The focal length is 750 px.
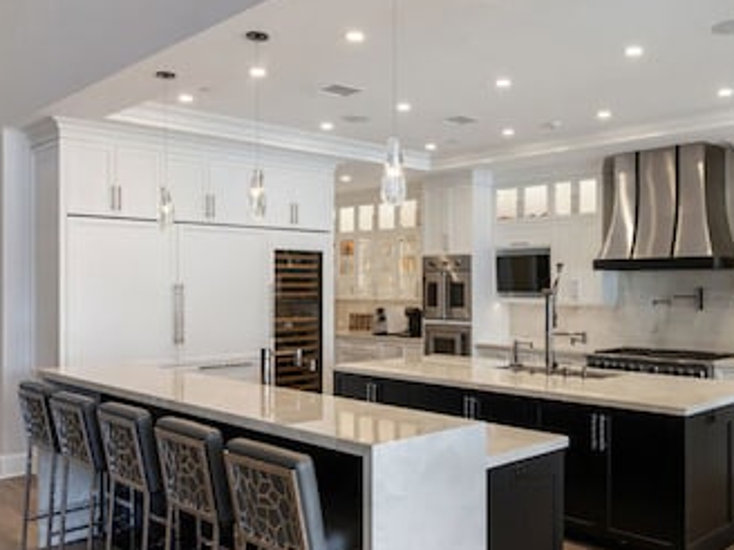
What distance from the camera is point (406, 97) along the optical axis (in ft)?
17.5

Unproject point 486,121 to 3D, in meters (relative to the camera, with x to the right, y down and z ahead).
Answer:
(0.99, -1.26, 6.09)

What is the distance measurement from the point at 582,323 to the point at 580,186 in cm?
140

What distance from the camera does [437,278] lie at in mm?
8147

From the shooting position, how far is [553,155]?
6927 millimetres

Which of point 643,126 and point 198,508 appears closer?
point 198,508

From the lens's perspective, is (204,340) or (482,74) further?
(204,340)

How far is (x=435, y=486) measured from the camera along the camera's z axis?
99.8 inches

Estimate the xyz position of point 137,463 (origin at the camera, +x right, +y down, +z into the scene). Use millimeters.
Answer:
(-980, 816, 3410)

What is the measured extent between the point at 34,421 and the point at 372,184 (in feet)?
17.7

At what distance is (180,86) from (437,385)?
248cm

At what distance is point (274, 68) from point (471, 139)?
9.17ft

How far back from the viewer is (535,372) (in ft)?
16.2

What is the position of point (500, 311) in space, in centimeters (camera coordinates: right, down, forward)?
(146, 40, 809)

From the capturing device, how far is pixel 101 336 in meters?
5.85

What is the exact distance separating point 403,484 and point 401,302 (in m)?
6.91

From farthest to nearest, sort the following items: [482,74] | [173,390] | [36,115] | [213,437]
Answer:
[36,115] → [482,74] → [173,390] → [213,437]

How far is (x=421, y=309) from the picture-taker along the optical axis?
8.82 meters

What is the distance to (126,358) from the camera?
5993 mm

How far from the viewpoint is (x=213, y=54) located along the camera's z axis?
13.2ft

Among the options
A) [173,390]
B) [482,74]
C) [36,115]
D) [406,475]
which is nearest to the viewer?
[406,475]

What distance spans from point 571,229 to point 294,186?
2716mm

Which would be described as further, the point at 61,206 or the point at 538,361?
the point at 538,361
